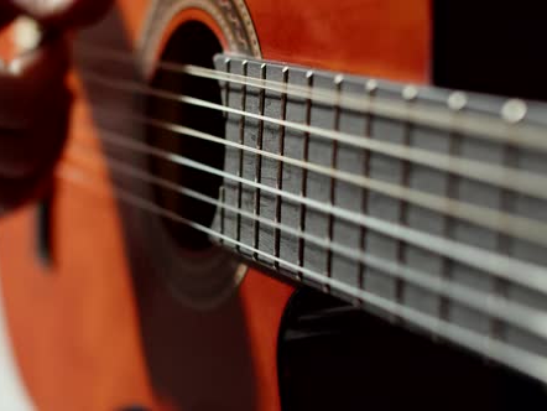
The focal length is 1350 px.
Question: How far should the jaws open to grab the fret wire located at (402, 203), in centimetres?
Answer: 0.3 centimetres

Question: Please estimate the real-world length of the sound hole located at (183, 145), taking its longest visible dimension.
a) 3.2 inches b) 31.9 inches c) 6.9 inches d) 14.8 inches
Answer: a) 3.2 inches

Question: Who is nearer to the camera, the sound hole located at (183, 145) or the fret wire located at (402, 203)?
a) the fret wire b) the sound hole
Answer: a) the fret wire

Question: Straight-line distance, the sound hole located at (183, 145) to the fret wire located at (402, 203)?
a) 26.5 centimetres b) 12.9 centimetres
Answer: b) 12.9 centimetres

